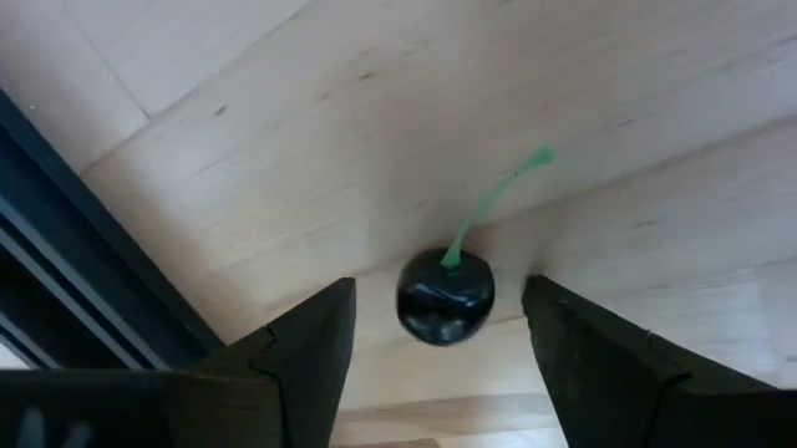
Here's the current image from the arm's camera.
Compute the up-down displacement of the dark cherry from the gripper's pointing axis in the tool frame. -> You need 1.1 cm up.
